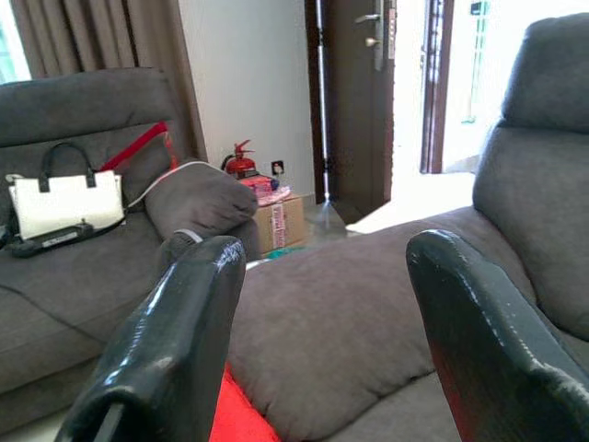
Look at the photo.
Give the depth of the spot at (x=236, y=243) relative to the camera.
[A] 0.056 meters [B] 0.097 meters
B
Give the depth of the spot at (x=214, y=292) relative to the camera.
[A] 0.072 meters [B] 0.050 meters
A
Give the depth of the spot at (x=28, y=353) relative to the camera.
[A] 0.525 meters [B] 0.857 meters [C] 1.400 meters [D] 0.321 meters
B
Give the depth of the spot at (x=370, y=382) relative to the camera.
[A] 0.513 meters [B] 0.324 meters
A
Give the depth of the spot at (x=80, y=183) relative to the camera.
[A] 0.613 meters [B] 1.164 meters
B
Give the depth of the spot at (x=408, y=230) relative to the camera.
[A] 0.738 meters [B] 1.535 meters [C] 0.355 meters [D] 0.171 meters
A
